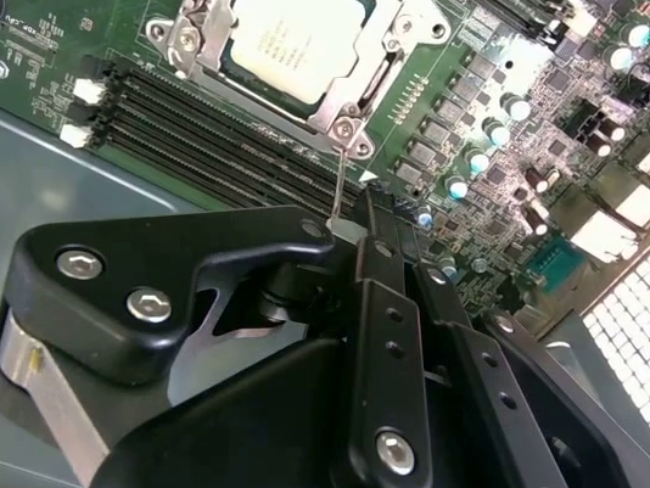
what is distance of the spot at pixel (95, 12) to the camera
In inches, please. Seen from the camera, the spot at pixel (95, 12) lies at a depth of 7.4 in.
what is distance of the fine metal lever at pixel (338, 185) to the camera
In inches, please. Seen from the camera, the fine metal lever at pixel (338, 185) lies at a depth of 8.5 in.
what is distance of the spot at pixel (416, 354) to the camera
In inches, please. Seen from the camera, the spot at pixel (416, 354) lies at a depth of 3.3 in.
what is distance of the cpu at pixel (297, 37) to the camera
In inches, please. Seen from the camera, the cpu at pixel (297, 37) lies at a depth of 7.2 in.
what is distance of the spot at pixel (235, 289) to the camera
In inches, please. Seen from the camera, the spot at pixel (235, 289) lies at a depth of 3.9 in.
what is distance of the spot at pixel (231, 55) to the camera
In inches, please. Seen from the camera, the spot at pixel (231, 55) lies at a depth of 7.4 in.
